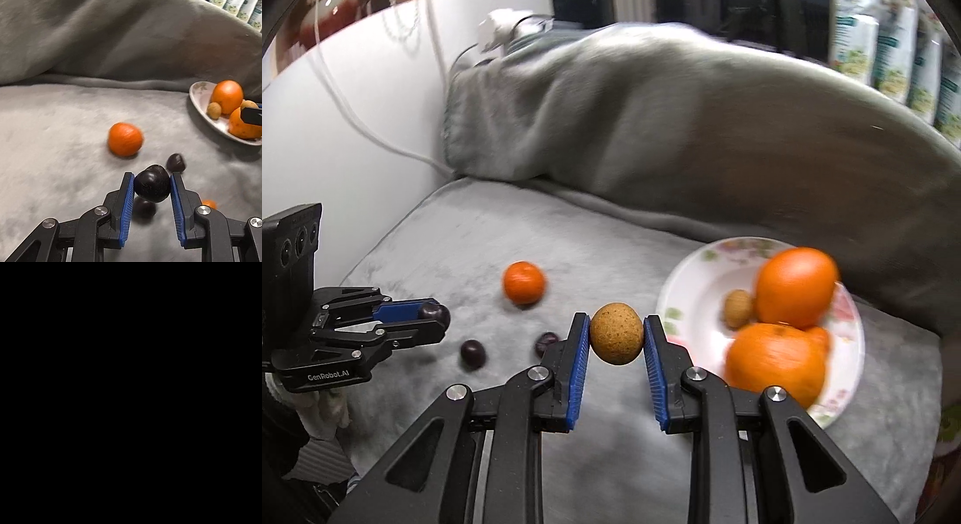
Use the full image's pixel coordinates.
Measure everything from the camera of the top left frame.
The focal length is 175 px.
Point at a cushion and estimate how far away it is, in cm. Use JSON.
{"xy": [27, 157], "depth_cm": 15.5}
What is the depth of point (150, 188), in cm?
11.0
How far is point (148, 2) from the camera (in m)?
0.212
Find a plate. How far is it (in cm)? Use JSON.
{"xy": [198, 91], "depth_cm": 32.7}
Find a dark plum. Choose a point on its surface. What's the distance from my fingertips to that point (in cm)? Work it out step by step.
Where the fingertips would meet: at (152, 177), depth: about 13.1 cm
Dark plum: at (152, 184), depth: about 11.0 cm
Ahead = object depth - fingertip depth = 11.0 - 13.1 = -2.1 cm
Right of the fingertips: about 0.1 cm
Down from the fingertips: about -0.1 cm
Total distance = sqrt(ahead^2 + right^2 + down^2) = sqrt((-2.1)^2 + 0.1^2 + (-0.1)^2) = 2.1 cm
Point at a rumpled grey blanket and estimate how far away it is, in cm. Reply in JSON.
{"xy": [87, 29], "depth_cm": 20.6}
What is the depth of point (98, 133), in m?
0.211
